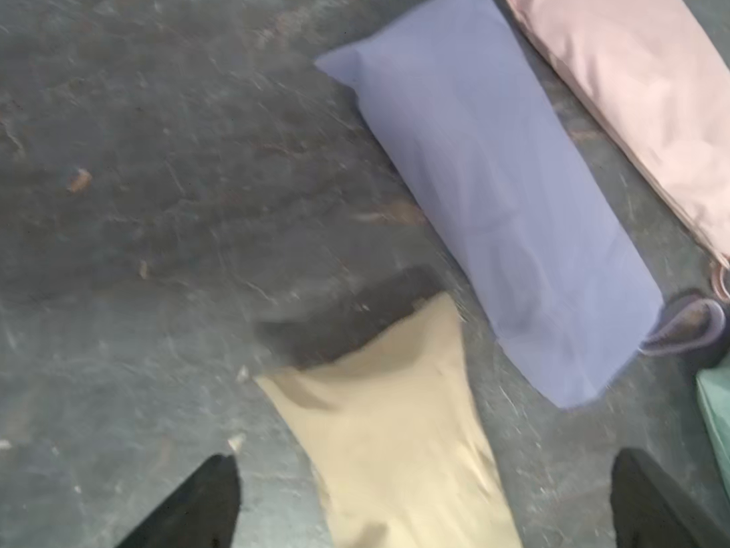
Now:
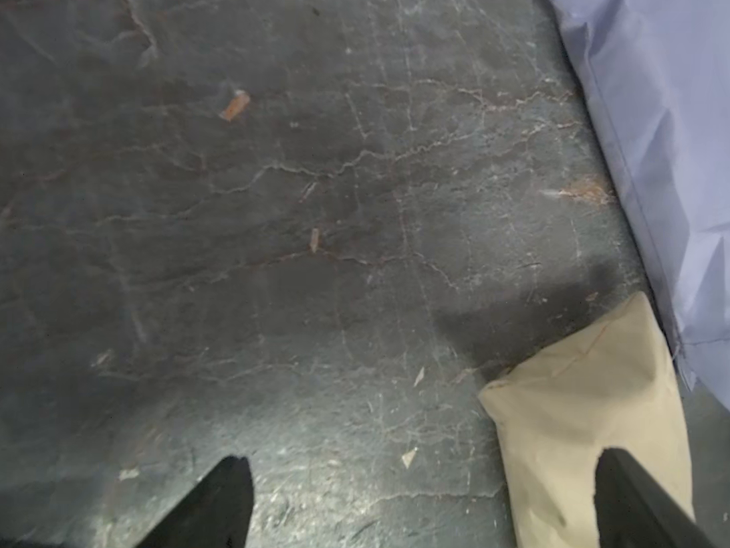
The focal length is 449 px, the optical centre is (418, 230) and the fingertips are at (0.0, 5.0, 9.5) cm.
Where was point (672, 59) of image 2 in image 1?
[413, 96]
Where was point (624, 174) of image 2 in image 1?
[414, 193]
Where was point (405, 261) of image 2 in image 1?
[223, 281]
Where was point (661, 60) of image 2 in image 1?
[405, 98]
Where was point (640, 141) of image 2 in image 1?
[410, 164]
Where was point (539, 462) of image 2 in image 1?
[302, 436]
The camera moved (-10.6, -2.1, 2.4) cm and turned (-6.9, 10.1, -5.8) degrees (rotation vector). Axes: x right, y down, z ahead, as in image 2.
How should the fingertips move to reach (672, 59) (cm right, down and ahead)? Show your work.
Match in image 1: (413, 96)
Lens distortion: small
Corrected for the turn = (413, 96) rotated by (6.9, -10.1, 5.8) degrees = (348, 28)
Shift in x = 348 - 672 = -324 px
Pixels from centre = 348 - 418 = -70 px
Depth = (focal length * move right - pixels from centre * move ahead) / shift = (449 * (-10.6) - (-70) * 2.4) / (-324) = (-4759.4 - (-168)) / (-324) = -4591.4 / (-324) = 14.2 cm
Right of the camera ~ 8.0 cm
Down from the camera ~ -5.1 cm
Offset = (right, down, depth) - fingertips = (8.0, -5.1, 14.2) - (0.0, 5.0, 9.5) = (8.0, -10.1, 4.7) cm
Between the fingers? no
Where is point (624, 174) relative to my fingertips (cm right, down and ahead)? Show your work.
Match in image 1: (414, 193)
Lens distortion: small
Corrected for the turn = (414, 193) rotated by (6.9, -10.1, 5.8) degrees = (340, 132)
Shift in x = 340 - 624 = -284 px
Pixels from centre = 340 - 418 = -78 px
Depth = (focal length * move right - pixels from centre * move ahead) / shift = (449 * (-10.6) - (-78) * 2.4) / (-284) = (-4759.4 - (-187.2)) / (-284) = -4572.2 / (-284) = 16.1 cm
Right of the camera = (x - centre x) * depth / focal length = (624 - 418) * 16.1 / 449 = 7.4 cm
Down from the camera = (y - centre y) * depth / focal length = (174 - 230) * 16.1 / 449 = -2.0 cm
Offset = (right, down, depth) - fingertips = (7.4, -2.0, 16.1) - (0.0, 5.0, 9.5) = (7.4, -7.0, 6.6) cm
Between the fingers? no
